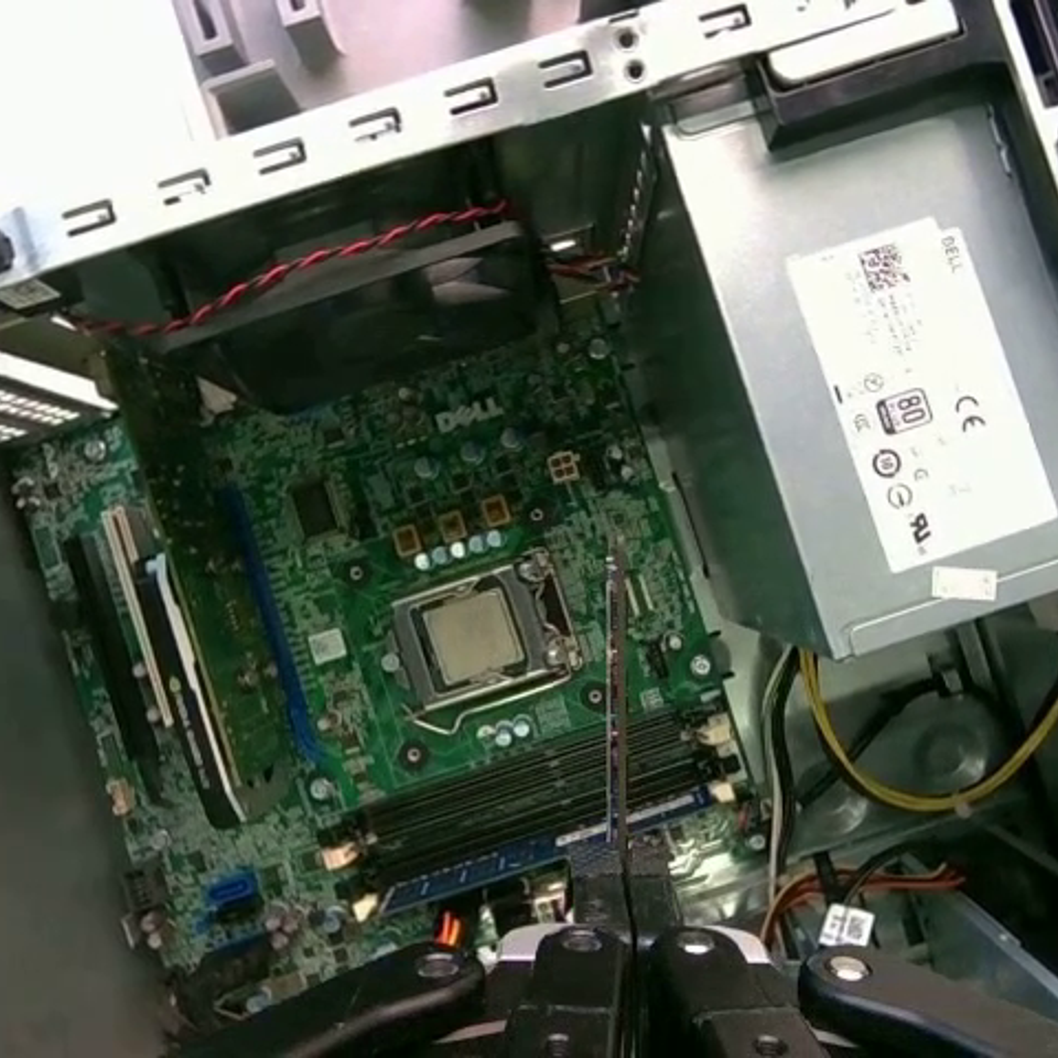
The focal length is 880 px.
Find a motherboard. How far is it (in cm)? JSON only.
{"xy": [333, 611], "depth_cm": 34.5}
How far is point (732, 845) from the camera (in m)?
0.344
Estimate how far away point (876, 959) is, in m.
0.106
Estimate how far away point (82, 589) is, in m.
0.335
